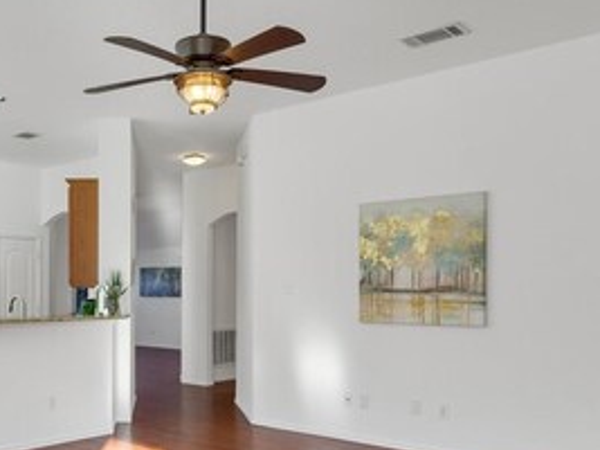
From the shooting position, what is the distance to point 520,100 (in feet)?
18.0

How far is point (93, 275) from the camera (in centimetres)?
687

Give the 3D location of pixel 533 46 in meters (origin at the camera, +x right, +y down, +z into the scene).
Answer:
(1.56, -1.21, 5.40)

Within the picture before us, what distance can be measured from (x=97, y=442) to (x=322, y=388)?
2080 mm

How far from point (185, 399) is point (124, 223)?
8.74ft

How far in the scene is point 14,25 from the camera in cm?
429

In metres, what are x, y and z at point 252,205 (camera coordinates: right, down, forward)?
(-0.50, -0.17, 6.77)

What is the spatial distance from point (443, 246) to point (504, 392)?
47.0 inches

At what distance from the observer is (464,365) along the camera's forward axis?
554cm

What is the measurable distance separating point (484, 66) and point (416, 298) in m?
1.80

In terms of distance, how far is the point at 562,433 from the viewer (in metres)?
5.12

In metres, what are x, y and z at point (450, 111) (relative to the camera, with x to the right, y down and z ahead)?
(1.10, -0.85, 5.78)

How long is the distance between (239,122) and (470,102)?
234 centimetres

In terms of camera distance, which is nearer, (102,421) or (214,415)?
(102,421)

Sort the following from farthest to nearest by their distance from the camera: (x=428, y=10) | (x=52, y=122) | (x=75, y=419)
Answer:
1. (x=52, y=122)
2. (x=75, y=419)
3. (x=428, y=10)

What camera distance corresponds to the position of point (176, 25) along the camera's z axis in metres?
4.44

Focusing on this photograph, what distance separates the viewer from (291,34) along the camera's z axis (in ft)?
10.1

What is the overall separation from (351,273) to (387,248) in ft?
1.33

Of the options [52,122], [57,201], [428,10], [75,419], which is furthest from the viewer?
[57,201]

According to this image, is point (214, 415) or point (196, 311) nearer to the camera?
point (214, 415)

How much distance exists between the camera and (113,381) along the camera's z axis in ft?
20.1

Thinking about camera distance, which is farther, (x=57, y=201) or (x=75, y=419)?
(x=57, y=201)

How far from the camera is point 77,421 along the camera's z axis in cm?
560
